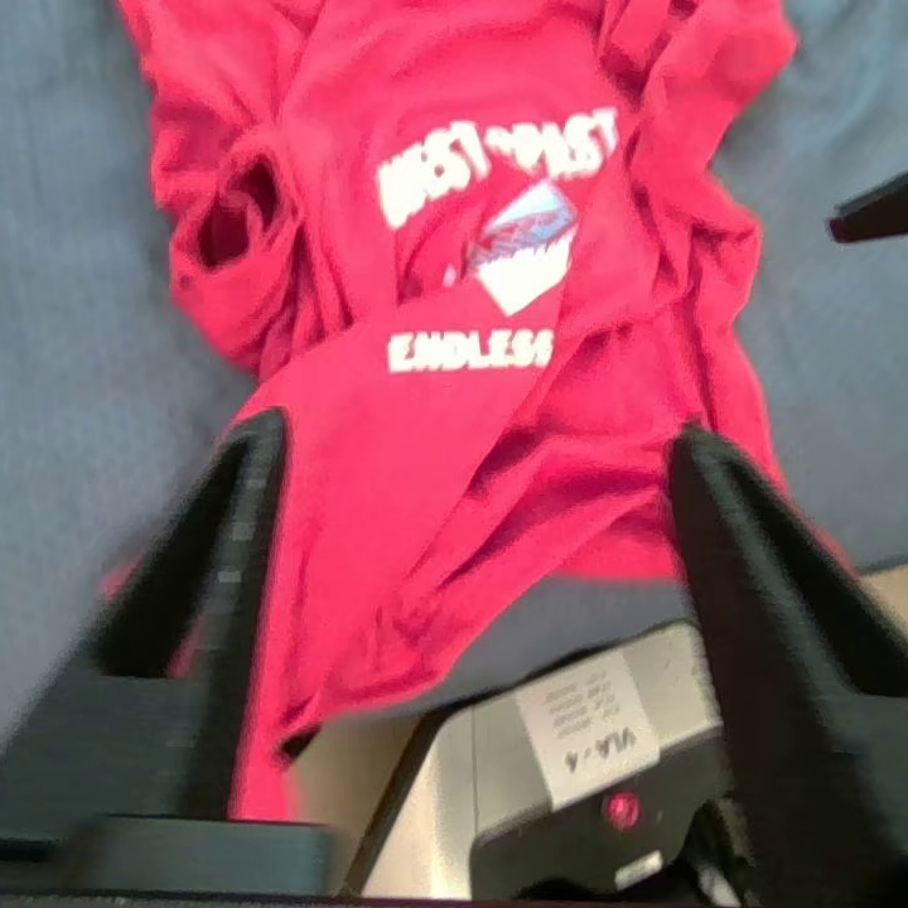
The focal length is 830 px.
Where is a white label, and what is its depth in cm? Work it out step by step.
Location: (593, 735)
Endpoints: (534, 750), (640, 705)
Size in the image = √((640 − 534)² + (750 − 705)²) = 115 px
Real size ≈ 9.6 cm
Distance from the camera = focal length × real size ÷ size in the image = 830 × 9.6 ÷ 115 = 69.3 cm
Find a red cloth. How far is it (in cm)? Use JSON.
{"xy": [414, 149], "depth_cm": 32.8}
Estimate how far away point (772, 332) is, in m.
0.382
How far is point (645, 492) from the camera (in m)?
0.335
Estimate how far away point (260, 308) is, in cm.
30.8
